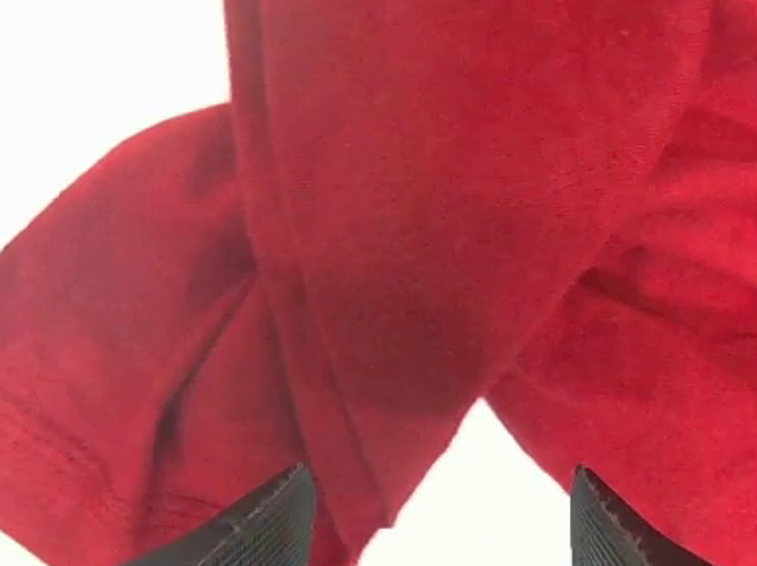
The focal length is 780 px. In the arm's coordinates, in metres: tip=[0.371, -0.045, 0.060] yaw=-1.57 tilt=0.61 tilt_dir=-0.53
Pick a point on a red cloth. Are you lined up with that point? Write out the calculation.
Red cloth: pixel (724, 195)
Where the gripper would land, going straight down: (398, 423)
Gap right in the image ≈ 0.088 m
Gap up in the image ≈ 0.047 m
Image right, in the arm's axes = (cos(yaw), sin(yaw)) = (cos(-1.57), sin(-1.57)) = (0.001, -1.000)
Image up, in the arm's axes = (-sin(yaw), cos(yaw)) = (1.000, 0.001)
Move = gap right × image right + gap up × image up = 0.088 × (0.001, -1.000) + 0.047 × (1.000, 0.001) = (0.047, -0.088) m
Target = tip + move = (0.371, -0.045) + (0.047, -0.088) = (0.418, -0.133) m
Distance to move = √(0.047² + (-0.088)²) = 0.100 m
Lined up (within 0.02 m)? 0.100 ≥ 0.02, so no
